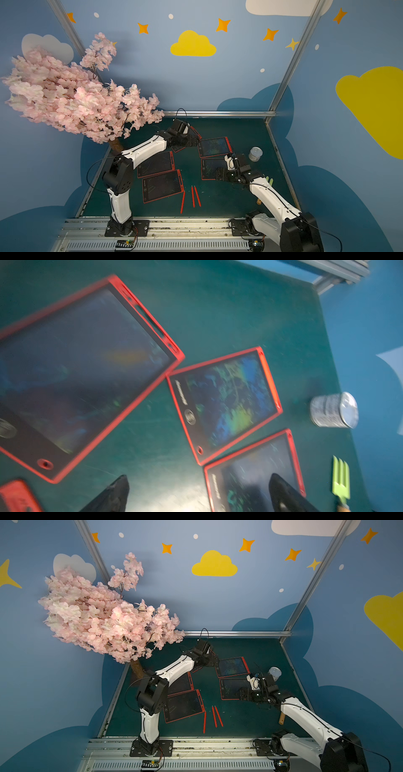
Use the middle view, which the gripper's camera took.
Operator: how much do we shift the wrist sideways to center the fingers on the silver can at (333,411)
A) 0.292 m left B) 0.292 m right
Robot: B)
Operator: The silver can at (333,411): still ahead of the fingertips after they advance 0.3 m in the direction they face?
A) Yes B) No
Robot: B)
